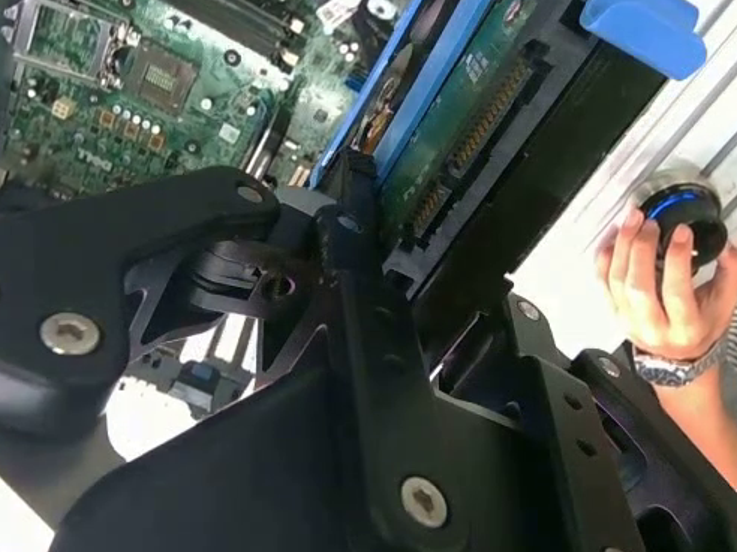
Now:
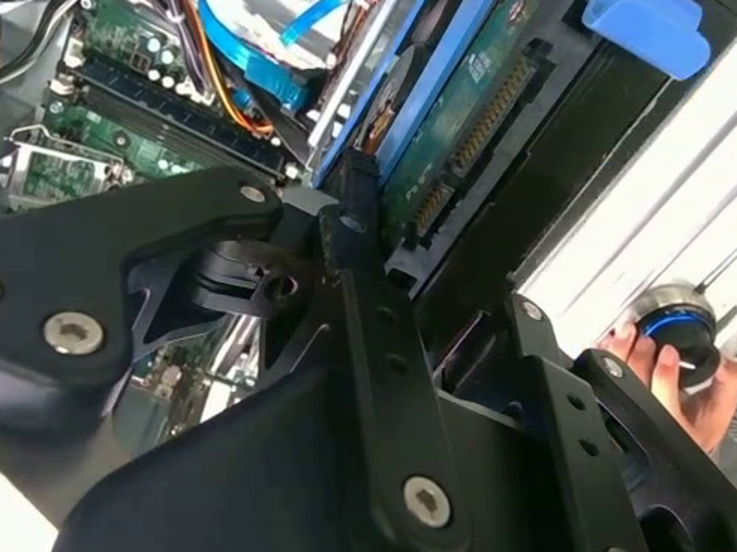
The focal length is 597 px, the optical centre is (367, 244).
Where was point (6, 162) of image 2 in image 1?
[12, 13]
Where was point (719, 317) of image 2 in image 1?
[725, 204]
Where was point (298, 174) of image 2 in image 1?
[304, 32]
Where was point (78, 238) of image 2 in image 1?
on the gripper
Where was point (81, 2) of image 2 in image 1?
out of view
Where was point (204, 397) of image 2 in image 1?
hidden
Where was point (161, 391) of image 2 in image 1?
hidden
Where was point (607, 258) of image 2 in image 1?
hidden
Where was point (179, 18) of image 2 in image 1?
out of view
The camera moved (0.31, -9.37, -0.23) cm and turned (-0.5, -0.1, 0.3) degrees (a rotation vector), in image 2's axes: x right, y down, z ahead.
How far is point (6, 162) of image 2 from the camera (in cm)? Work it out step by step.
In image 1: (12, 13)
Lens distortion: small
Without the rotation = (12, 13) rotated by (0.5, 0.1, -0.3) degrees = (11, 9)
Parallax in y = 9 - 162 = -153 px
Pixels from centre = 9 - 244 = -235 px
Depth = (focal length * move down - pixels from centre * move ahead) / parallax = (597 * (-9.37) - (-235) * (-0.23)) / (-153) = (-5593.89 - 54.05) / (-153) = -5647.94 / (-153) = 36.9 cm
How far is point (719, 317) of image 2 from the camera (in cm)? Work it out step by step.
In image 1: (725, 204)
Lens distortion: small
Without the rotation = (725, 204) rotated by (0.5, 0.1, -0.3) degrees = (726, 197)
Parallax in y = 197 - 317 = -120 px
Pixels from centre = 197 - 244 = -47 px
Depth = (focal length * move down - pixels from centre * move ahead) / parallax = (597 * (-9.37) - (-47) * (-0.23)) / (-120) = (-5593.89 - 10.81) / (-120) = -5604.7 / (-120) = 46.7 cm
